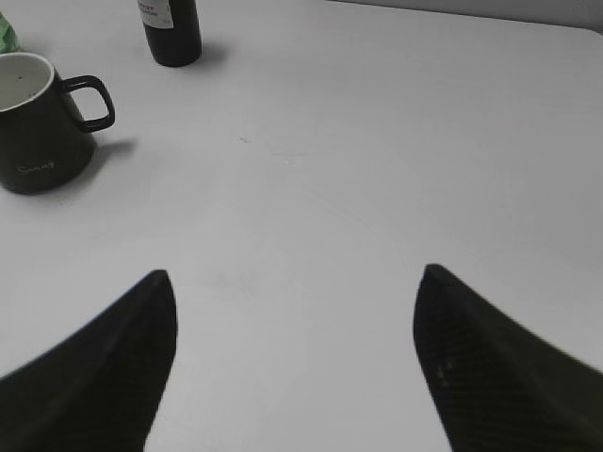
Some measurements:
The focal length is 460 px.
Q: What is the distance that the fingertips are from the mug? [cm] Format: JSON
A: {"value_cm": 32.7}
